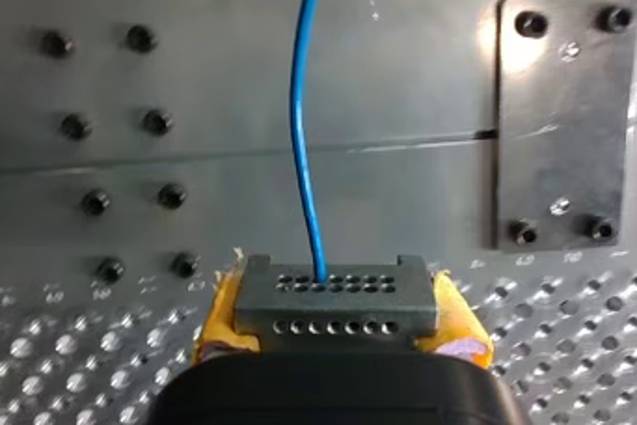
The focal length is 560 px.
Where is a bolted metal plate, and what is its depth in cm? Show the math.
Location: (561, 118)
Opposite edges: (496, 117), (626, 122)
Size in the image = √((626 - 496)² + (122 - 117)²) = 130 px
Physical size ≈ 5.0 cm
Distance from the camera = focal length × physical size / size in the image = 560 × 5.0 / 130 = 21.5 cm
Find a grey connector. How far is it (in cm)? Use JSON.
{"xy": [336, 289], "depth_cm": 12.1}
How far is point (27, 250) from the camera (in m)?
0.23
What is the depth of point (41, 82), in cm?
20.9
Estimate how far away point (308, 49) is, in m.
0.21
